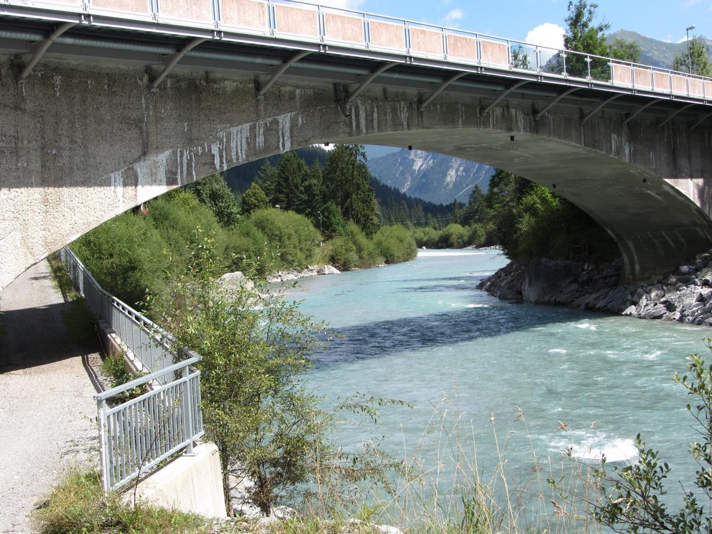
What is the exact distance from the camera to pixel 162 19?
1228cm

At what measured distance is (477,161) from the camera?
27062 mm

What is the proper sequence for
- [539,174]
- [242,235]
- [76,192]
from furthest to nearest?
1. [242,235]
2. [539,174]
3. [76,192]

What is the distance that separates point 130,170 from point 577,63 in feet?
46.9

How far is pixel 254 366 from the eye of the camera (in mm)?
9031

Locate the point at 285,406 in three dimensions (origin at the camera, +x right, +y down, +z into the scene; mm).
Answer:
(-937, 1862, 9453)

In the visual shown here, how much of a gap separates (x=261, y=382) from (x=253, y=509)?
1.55 m

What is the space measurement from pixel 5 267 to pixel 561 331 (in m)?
18.6

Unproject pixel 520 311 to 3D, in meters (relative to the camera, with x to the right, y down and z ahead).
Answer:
(7.18, 1.93, 30.95)

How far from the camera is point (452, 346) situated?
22.1 m

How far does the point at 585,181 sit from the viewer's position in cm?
2784

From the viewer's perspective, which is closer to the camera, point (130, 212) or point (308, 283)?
point (130, 212)

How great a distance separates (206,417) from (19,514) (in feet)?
7.99

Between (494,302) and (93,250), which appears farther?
(494,302)

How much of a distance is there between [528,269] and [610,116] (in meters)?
11.3

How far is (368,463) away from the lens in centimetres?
939

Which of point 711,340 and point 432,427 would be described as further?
point 432,427

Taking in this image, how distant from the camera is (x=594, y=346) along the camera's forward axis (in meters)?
21.6

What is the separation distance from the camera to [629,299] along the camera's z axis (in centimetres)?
2941

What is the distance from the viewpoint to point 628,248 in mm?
31734

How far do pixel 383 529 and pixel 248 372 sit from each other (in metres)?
3.56

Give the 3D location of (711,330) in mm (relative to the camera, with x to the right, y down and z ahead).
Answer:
(11818, 2123, 23609)

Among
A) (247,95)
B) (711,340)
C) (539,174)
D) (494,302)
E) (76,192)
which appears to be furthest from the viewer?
(494,302)
